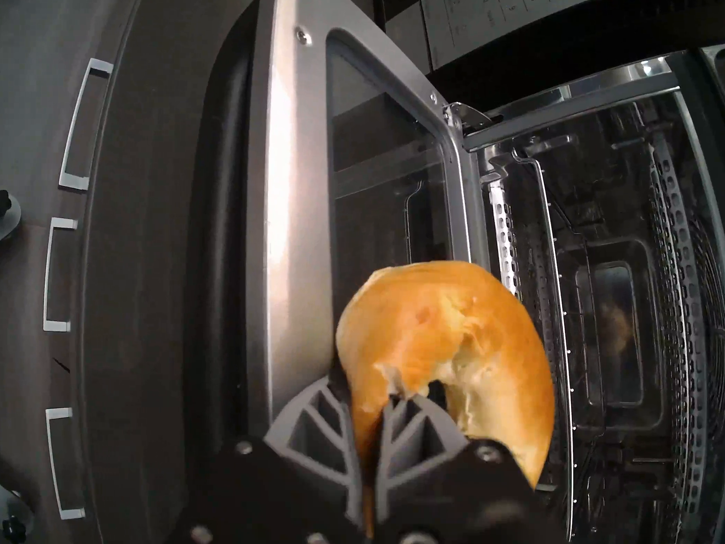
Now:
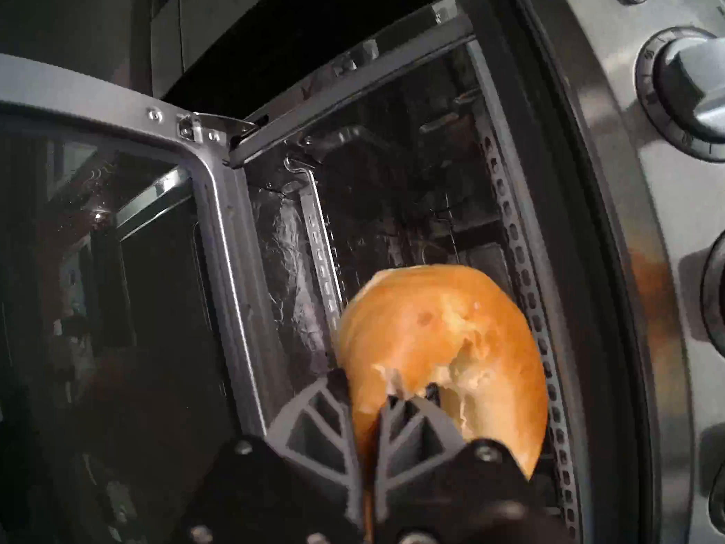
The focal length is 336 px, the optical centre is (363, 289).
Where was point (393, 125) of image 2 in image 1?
[596, 139]
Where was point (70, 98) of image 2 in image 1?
[396, 64]
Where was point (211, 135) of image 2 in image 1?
[456, 122]
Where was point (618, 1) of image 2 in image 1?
out of view
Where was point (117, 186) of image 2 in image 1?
[400, 145]
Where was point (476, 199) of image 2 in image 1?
[614, 220]
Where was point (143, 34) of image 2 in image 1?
hidden
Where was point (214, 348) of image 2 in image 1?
hidden
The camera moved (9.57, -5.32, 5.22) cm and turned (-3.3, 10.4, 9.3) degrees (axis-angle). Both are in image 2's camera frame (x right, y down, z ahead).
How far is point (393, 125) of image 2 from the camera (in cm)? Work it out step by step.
Match in image 1: (596, 139)
Lens distortion: too large to triangulate
Depth by eye: about 20.6 cm
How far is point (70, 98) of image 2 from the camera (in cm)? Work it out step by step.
Match in image 1: (396, 64)
Lens distortion: too large to triangulate
Depth by eye: about 12.2 cm
